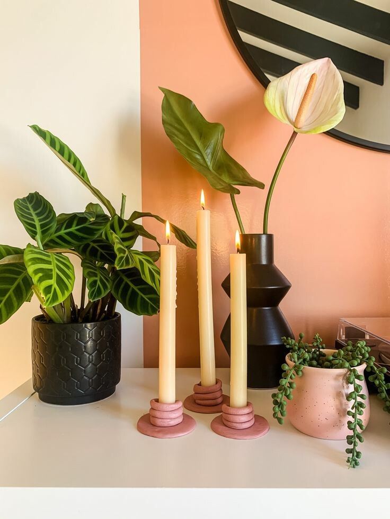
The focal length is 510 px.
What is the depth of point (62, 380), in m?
0.76
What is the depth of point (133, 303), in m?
0.78
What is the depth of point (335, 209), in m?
0.97
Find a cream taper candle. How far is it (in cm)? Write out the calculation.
Location: (204, 294)
Opposite edges: (201, 192), (207, 384)
Apparent span = √((207 - 201)² + (384 - 192)²) = 192 px
True span ≈ 28.2 cm
Distance from the camera = focal length × true span / apparent span = 510 × 28.2 / 192 = 74.9 cm
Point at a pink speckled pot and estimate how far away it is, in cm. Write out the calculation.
Location: (324, 401)
Opposite edges: (321, 437), (327, 349)
Apparent span = √((327 - 321)² + (437 - 349)²) = 88 px
True span ≈ 11.2 cm
Distance from the camera = focal length × true span / apparent span = 510 × 11.2 / 88 = 64.9 cm
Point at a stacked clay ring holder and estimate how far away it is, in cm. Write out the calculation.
Location: (166, 420)
Opposite edges: (138, 420), (194, 420)
Apparent span = 194 - 138 = 56 px
True span ≈ 7.4 cm
Distance from the camera = focal length × true span / apparent span = 510 × 7.4 / 56 = 67.4 cm
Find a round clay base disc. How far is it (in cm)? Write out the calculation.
Location: (166, 430)
Opposite edges: (136, 428), (194, 427)
Apparent span = √((194 - 136)² + (428 - 427)²) = 58 px
True span ≈ 7.5 cm
Distance from the camera = focal length × true span / apparent span = 510 × 7.5 / 58 = 65.9 cm
